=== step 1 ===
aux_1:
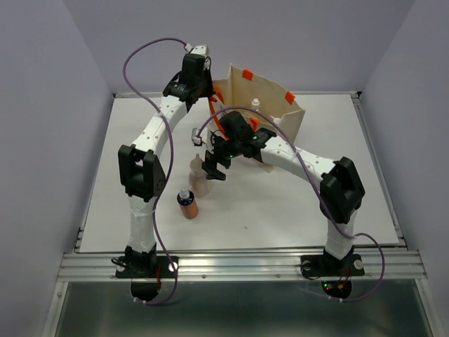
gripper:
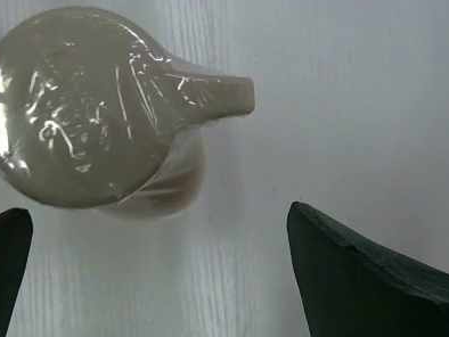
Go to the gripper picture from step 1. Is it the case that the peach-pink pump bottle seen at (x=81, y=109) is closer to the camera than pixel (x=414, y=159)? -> Yes.
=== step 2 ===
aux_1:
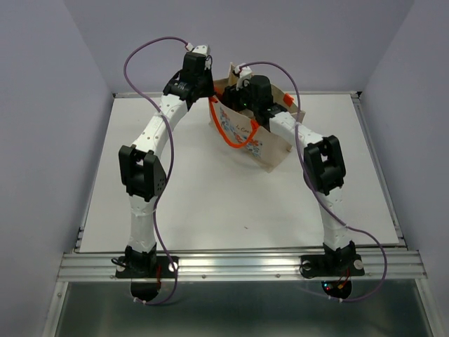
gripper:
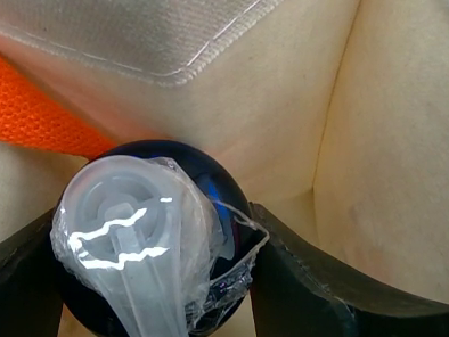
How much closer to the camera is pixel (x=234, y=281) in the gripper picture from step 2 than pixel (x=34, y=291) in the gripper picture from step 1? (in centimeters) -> 15.6 centimeters.
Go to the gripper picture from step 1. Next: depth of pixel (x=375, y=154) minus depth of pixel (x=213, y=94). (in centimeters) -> 18.8 centimeters.
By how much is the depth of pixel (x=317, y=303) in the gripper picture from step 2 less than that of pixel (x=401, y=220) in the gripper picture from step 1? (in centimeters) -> 21.8 centimeters.
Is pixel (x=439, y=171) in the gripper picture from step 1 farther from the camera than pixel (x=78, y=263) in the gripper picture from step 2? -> Yes.
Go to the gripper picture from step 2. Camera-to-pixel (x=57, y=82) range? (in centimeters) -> 11.7 centimeters.
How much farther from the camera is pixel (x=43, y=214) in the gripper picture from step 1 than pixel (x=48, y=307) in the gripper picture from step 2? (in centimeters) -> 14.7 centimeters.
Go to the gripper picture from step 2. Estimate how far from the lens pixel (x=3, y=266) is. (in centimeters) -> 9.4 centimeters.
